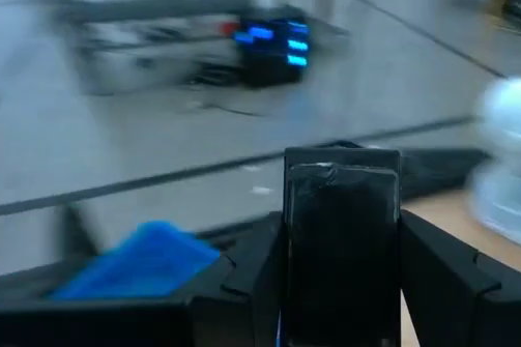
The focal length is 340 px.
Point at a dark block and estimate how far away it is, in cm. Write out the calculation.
Pixel: (343, 246)
Edge pixels: (287, 247), (398, 247)
Apparent size = 398 - 287 = 111 px
Actual size: about 3.0 cm
Distance from the camera = focal length * actual size / apparent size = 340 * 3.0 / 111 = 9.2 cm
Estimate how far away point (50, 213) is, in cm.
143.1
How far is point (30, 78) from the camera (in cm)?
237.3
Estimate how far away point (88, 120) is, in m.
1.985
